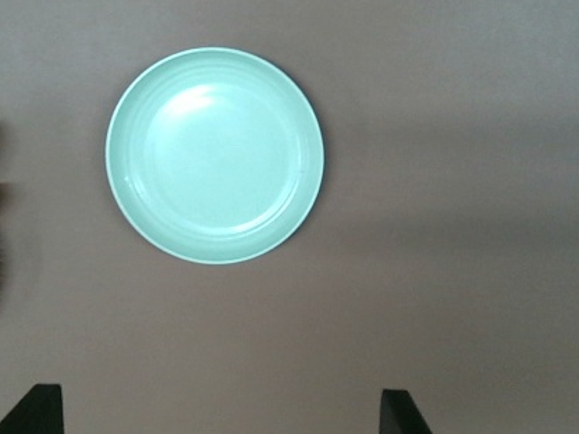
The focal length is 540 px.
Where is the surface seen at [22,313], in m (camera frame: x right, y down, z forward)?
(-0.278, 0.101, 0.545)

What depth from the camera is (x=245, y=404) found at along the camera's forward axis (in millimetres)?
581

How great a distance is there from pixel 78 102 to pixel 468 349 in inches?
18.32

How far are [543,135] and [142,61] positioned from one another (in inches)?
15.07

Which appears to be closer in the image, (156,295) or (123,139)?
(123,139)

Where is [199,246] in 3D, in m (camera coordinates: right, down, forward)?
(-0.087, 0.029, 0.519)

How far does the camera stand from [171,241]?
1.686ft

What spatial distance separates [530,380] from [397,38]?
0.384m

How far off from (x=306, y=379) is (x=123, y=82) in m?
0.355

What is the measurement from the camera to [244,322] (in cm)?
55.7

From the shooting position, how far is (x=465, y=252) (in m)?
0.549

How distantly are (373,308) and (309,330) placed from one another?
0.070 meters

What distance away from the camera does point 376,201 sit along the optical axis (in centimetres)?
53.2

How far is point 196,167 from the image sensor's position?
0.510 m

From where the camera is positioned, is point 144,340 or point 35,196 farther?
point 144,340

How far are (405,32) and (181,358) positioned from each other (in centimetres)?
39.1

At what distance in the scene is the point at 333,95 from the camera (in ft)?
1.658

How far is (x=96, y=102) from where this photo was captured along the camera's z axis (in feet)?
1.627

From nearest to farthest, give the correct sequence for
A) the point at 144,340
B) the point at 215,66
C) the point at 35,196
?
the point at 215,66, the point at 35,196, the point at 144,340

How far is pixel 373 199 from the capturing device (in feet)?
1.744

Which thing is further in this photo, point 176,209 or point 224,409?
point 224,409

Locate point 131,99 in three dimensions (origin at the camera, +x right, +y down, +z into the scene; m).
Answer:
(-0.142, -0.106, 0.476)

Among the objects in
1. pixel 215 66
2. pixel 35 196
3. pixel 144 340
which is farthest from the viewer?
pixel 144 340
